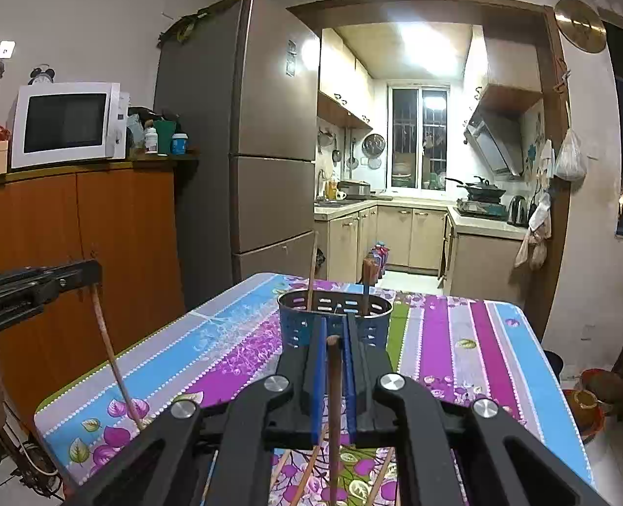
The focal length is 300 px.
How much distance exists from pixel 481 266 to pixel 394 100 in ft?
8.85

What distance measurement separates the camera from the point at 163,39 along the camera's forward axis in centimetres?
109.8

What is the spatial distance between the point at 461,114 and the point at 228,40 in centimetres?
311.7

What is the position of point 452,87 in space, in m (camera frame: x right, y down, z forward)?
(1.689, -2.041, 2.971)

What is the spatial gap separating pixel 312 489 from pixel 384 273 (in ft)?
10.32

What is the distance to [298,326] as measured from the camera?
1.264 feet

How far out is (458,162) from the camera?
3180 millimetres

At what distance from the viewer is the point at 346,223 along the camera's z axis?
225.5 centimetres

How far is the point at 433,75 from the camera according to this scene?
112.50 inches

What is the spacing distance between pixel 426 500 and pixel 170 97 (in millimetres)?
1488

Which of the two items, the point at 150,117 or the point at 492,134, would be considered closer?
the point at 150,117

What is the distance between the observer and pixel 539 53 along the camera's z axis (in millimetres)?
1067

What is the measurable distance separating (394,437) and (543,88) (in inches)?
77.63

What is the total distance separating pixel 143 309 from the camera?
0.97 meters

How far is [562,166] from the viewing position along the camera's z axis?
1.00 meters

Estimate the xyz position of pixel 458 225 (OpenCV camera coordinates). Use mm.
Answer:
(857, -164, 1610)

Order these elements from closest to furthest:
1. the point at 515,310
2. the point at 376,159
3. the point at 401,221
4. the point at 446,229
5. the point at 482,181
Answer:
the point at 515,310, the point at 482,181, the point at 446,229, the point at 401,221, the point at 376,159

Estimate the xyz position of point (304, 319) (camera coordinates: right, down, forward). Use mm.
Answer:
(-10, 85, 380)

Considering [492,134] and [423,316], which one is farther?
[492,134]

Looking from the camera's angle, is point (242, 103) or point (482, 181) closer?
point (242, 103)

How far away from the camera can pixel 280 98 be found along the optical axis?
3.674ft

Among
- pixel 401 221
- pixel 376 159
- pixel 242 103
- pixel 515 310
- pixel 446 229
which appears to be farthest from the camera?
pixel 376 159

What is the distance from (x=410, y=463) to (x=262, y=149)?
3.749 feet
